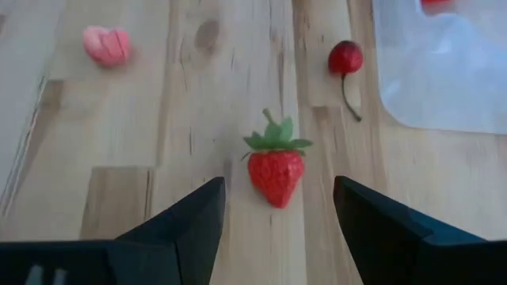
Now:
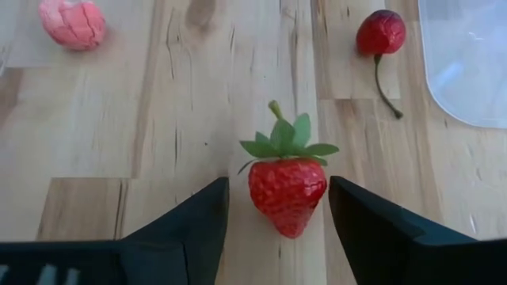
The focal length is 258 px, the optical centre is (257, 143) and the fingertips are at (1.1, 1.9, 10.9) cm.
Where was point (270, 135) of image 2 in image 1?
[264, 133]
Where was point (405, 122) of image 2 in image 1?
[364, 123]
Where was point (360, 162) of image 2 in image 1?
[330, 154]
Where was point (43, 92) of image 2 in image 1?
[83, 99]
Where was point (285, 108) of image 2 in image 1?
[274, 113]
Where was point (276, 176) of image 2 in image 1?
[268, 162]
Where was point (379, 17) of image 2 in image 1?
[343, 47]
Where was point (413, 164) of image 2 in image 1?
[368, 155]
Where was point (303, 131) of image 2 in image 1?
[288, 130]
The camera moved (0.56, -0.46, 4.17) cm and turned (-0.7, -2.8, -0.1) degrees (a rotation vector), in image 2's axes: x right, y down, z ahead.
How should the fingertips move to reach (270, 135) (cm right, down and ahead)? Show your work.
In image 1: (264, 133)
Lens distortion: small
Corrected for the turn = (264, 133) rotated by (0.7, 2.8, 0.1) degrees = (277, 130)
Parallax in x = 277 − 270 = 7 px, too small to triangulate
Depth by eye ≈ 9.9 cm
Right of the camera = (x − centre x) × depth / focal length = (270 − 257) × 9.9 / 258 = 0.5 cm
Down from the camera = (y − centre y) × depth / focal length = (135 − 143) × 9.9 / 258 = -0.3 cm
Offset = (right, down, depth) − fingertips = (0.5, -0.3, 9.9) − (1.1, 1.9, 10.9) = (-0.6, -2.2, -1.0) cm
Would the fingertips close on that exact spot? no
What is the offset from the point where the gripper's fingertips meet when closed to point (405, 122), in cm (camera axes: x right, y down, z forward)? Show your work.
In image 1: (364, 123)
Lens distortion: small
Corrected for the turn = (364, 123) rotated by (0.7, 2.8, 0.1) degrees = (379, 120)
Parallax in x = 379 − 405 = -26 px
Pixels from centre = 379 − 257 = 122 px
Depth = (focal length × move right − pixels from centre × move ahead) / parallax = (258 × 0.56 − 122 × 4.17) / (-26) = (144.48 − 508.74) / (-26) = -364.26 / (-26) = 14.0 cm
Right of the camera = (x − centre x) × depth / focal length = (405 − 257) × 14.0 / 258 = 8.0 cm
Down from the camera = (y − centre y) × depth / focal length = (122 − 143) × 14.0 / 258 = -1.1 cm
Offset = (right, down, depth) − fingertips = (8.0, -1.1, 14.0) − (1.1, 1.9, 10.9) = (6.9, -3.0, 3.1) cm
Would the fingertips close on that exact spot? no
